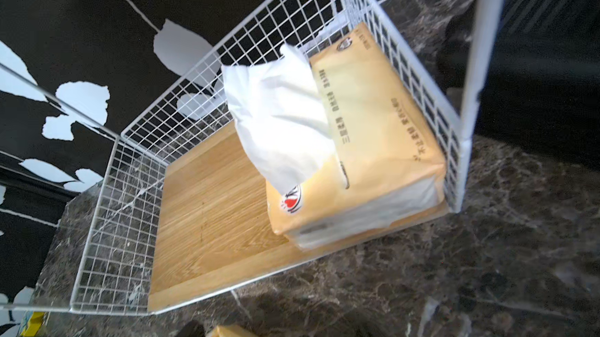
To touch the white tissue at (273, 98) and then the pale yellow pack at (390, 160), should the gripper travel to the left or right? right
If the image were mirrored left-to-right, which side would the white tissue at (273, 98) be on relative to the pale yellow pack at (390, 160), right or left? right
Scanning this photo from top to bottom, which do you reach first, the pale yellow pack at (390, 160) or the white tissue at (273, 98)? the white tissue
